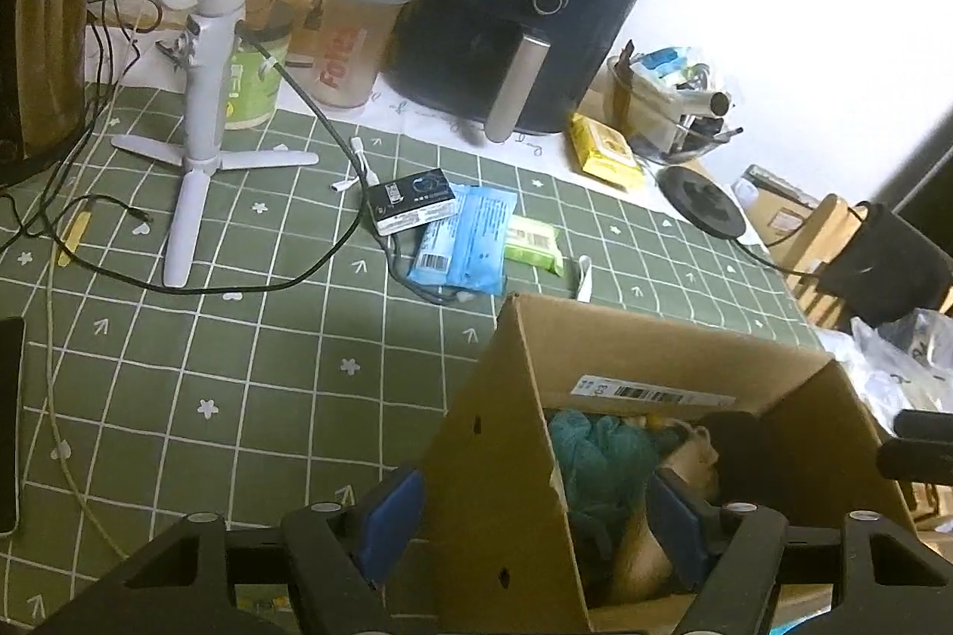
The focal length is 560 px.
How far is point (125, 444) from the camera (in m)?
0.278
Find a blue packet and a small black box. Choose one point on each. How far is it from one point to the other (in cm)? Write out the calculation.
Blue packet: at (466, 233), depth ≈ 48.8 cm
Small black box: at (413, 199), depth ≈ 46.4 cm
Offset across the image ≈ 5.1 cm
Depth offset = 48.8 − 46.4 = 2.4 cm
Total distance = √(offset across the image² + depth offset²) = √(5.1² + 2.4²) = 5.6 cm
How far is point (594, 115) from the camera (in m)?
0.822
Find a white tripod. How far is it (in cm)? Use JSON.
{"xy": [201, 97], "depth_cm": 33.7}
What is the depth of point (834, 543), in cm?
8.6
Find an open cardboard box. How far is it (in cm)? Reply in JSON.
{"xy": [496, 452], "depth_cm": 25.0}
